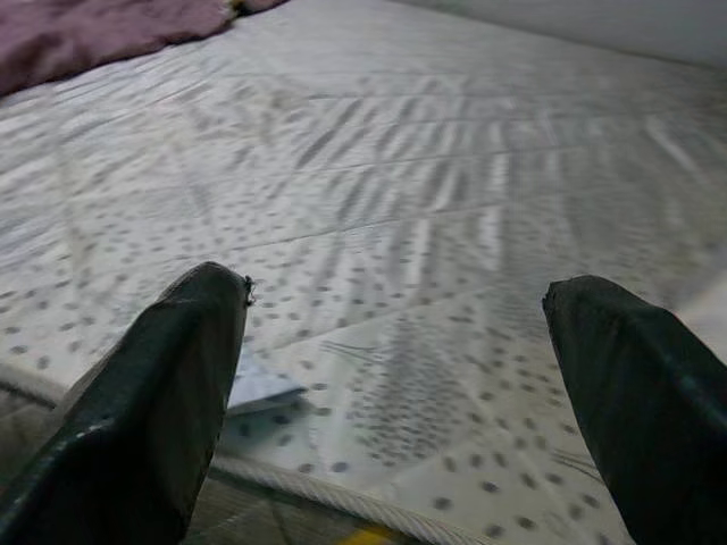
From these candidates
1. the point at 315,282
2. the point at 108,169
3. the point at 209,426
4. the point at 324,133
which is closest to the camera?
the point at 209,426

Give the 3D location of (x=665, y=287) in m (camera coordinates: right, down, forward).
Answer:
(0.270, 0.016, 0.410)

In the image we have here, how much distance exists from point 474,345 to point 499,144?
1.222 ft

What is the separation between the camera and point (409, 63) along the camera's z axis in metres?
0.823

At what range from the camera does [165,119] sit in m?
0.520

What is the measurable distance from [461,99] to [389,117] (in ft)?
0.548

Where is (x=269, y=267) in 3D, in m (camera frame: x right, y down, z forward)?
(-0.069, -0.002, 0.349)

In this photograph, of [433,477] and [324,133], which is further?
[324,133]

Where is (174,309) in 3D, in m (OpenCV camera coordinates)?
(-0.030, 0.006, 0.073)

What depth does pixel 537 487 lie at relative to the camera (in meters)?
0.246

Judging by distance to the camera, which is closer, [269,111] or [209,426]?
[209,426]

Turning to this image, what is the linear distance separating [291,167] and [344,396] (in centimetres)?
27.7

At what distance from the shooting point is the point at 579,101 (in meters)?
0.804

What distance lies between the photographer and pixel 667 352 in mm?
66

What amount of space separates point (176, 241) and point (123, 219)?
0.173 ft

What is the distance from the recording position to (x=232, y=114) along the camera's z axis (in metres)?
0.555

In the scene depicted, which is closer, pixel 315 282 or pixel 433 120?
pixel 315 282

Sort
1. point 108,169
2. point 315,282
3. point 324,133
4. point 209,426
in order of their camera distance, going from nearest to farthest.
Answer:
point 209,426, point 315,282, point 108,169, point 324,133

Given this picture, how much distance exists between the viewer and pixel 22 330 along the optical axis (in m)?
0.276

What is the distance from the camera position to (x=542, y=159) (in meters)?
0.586

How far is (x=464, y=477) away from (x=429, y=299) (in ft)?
0.446

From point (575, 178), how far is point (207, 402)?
576mm

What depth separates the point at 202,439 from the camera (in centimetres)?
7.6
